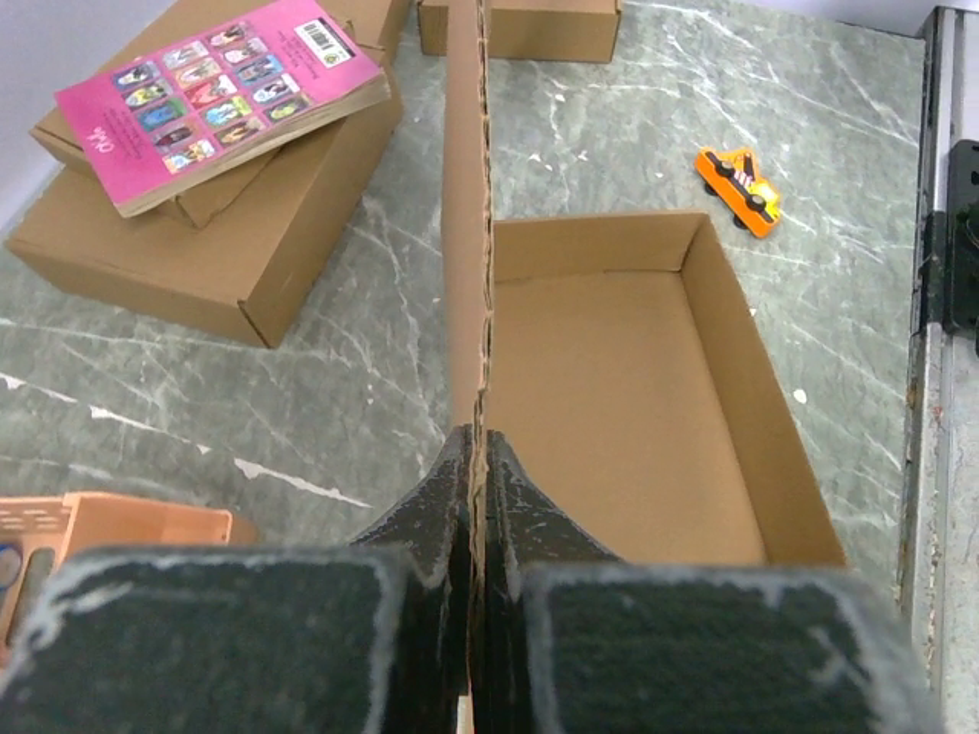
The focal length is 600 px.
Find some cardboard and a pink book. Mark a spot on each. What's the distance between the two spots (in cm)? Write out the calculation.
Cardboard: pixel (236, 279), depth: about 39.4 cm
Pink book: pixel (161, 123), depth: about 39.9 cm
Gap across the image: about 11.9 cm
Depth gap = 39.9 - 39.4 = 0.5 cm
Distance = sqrt(gap across the image^2 + depth gap^2) = sqrt(11.9^2 + 0.5^2) = 11.9 cm
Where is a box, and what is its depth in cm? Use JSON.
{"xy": [528, 29], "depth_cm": 54.0}
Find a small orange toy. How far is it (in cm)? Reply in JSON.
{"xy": [731, 176], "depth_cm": 48.1}
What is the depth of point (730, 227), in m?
0.49
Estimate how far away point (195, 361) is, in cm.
43.6
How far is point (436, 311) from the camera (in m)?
0.45
